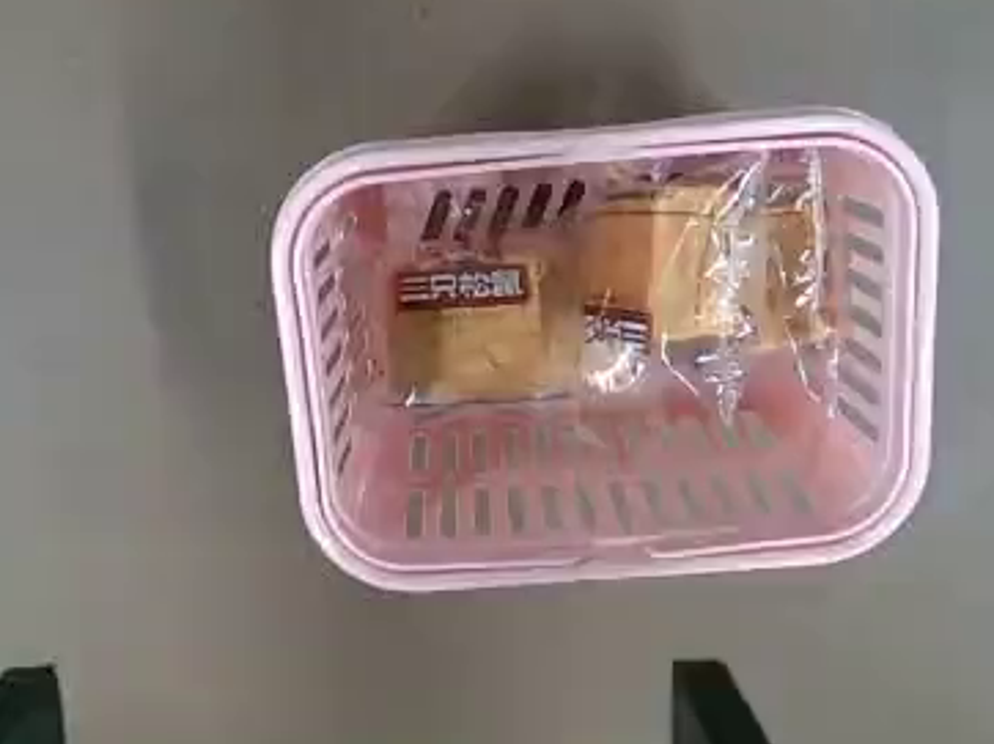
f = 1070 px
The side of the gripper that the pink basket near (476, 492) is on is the right.
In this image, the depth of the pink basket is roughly 531 mm.
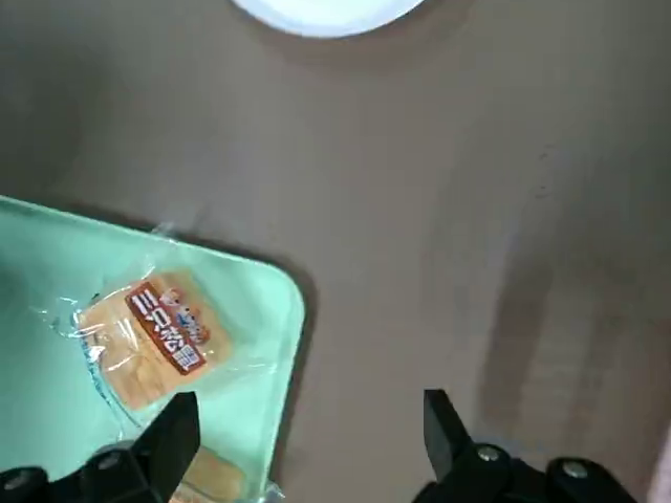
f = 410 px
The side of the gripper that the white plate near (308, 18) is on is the left.
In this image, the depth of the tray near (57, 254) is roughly 310 mm.
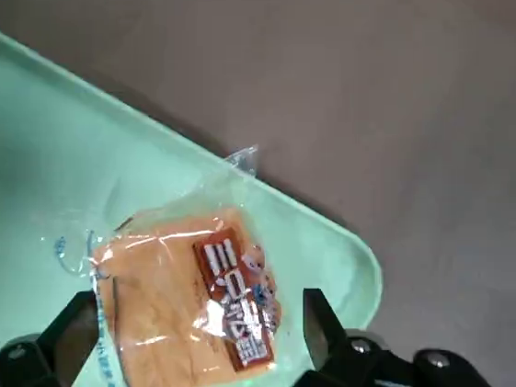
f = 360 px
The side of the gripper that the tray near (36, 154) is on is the left.
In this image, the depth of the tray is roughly 200 mm.
